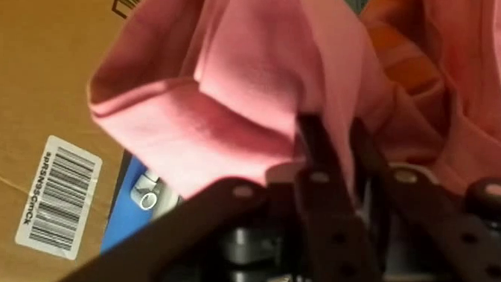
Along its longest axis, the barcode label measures 7.6 cm.
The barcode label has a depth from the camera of 38.1 cm.
